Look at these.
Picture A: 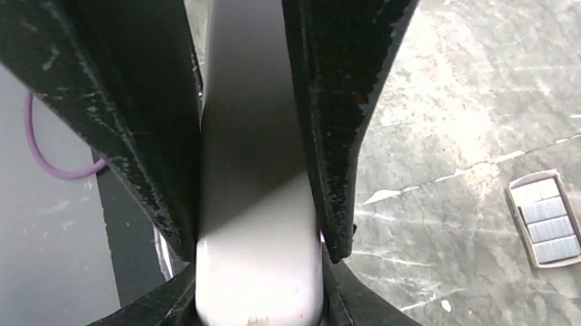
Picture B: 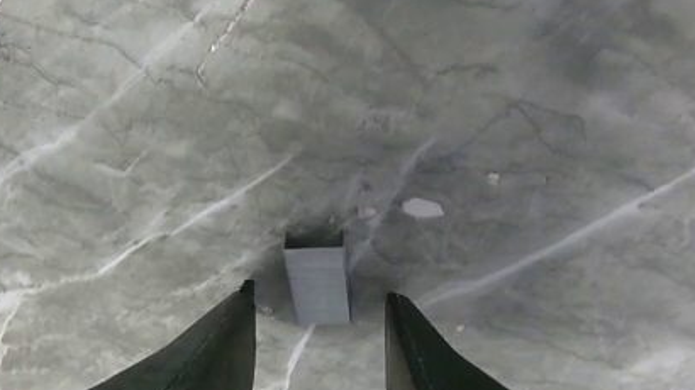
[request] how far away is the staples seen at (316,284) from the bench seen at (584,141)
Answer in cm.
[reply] Roughly 6.3 centimeters
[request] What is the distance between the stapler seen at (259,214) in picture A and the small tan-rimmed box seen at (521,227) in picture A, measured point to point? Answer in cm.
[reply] Roughly 25.1 centimeters
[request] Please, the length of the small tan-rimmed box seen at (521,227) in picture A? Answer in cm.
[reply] Roughly 6.1 centimeters
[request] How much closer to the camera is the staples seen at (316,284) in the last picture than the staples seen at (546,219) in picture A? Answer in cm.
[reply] 13.0 centimeters
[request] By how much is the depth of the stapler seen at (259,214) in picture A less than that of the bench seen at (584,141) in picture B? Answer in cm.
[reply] 2.8 centimeters
